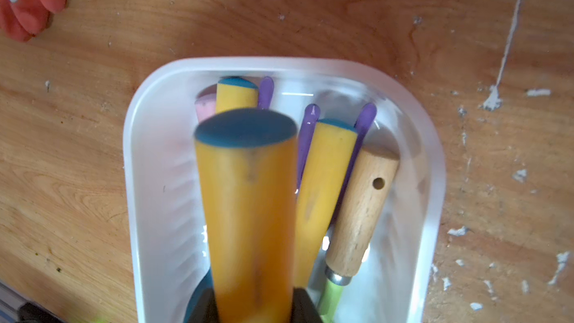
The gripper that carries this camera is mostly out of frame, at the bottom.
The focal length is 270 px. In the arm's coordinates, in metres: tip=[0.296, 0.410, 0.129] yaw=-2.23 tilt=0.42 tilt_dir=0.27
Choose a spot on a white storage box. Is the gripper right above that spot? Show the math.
White storage box: pixel (381, 305)
Going straight down, the gripper lands at: (262, 307)
Error right in the image ≈ 0.051 m
Error up in the image ≈ -0.071 m
Image right, in the arm's axes = (cos(yaw), sin(yaw)) = (cos(-2.23), sin(-2.23)) = (-0.612, -0.790)
Image up, in the arm's axes = (-sin(yaw), cos(yaw)) = (0.790, -0.612)
Move = error right * image right + error up * image up = 0.051 * (-0.612, -0.790) + (-0.071) * (0.790, -0.612) = (-0.087, 0.003) m
New position = tip + move = (0.296, 0.410) + (-0.087, 0.003) = (0.209, 0.413) m
Length of the move = sqrt((-0.087)^2 + 0.003^2) = 0.087 m
Lined up (within 0.02 m)? 0.087 >= 0.02, so no
